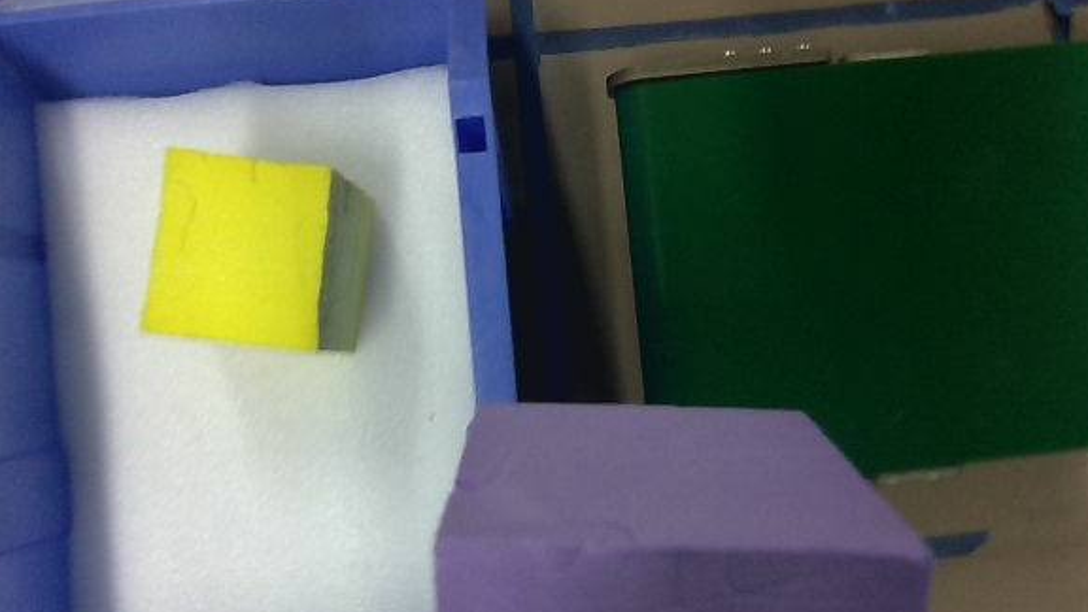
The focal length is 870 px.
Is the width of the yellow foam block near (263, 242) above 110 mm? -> No
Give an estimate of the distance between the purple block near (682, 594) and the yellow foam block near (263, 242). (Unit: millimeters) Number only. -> 232
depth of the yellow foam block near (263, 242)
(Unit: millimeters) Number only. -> 292
